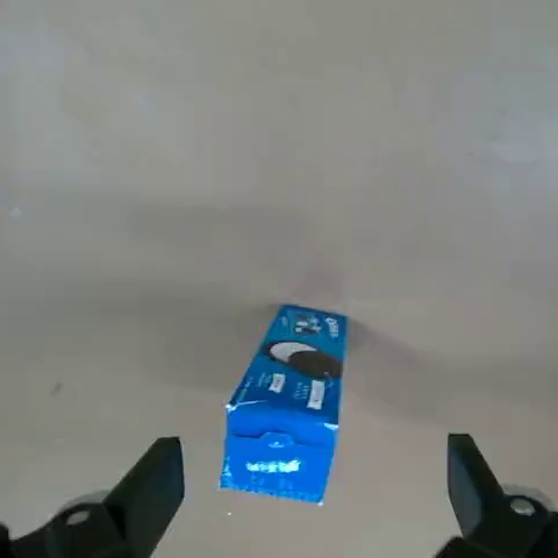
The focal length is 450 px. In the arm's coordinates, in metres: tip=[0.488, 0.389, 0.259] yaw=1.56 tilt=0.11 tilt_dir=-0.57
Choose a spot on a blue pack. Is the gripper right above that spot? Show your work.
Blue pack: pixel (286, 401)
Spot straight below the gripper: (352, 284)
Error right in the image ≈ -0.030 m
Error up in the image ≈ -0.031 m
Image right, in the arm's axes = (cos(yaw), sin(yaw)) = (cos(1.56), sin(1.56)) = (0.011, 1.000)
Image up, in the arm's axes = (-sin(yaw), cos(yaw)) = (-1.000, 0.011)
Move = error right × image right + error up × image up = -0.030 × (0.011, 1.000) + (-0.031) × (-1.000, 0.011) = (0.031, -0.030) m
Goal = tip + move = (0.488, 0.389) + (0.031, -0.030) = (0.519, 0.359) m
Distance to move = √(0.031² + (-0.030)²) = 0.043 m
Lined up (within 0.02 m)? 0.043 ≥ 0.02, so no
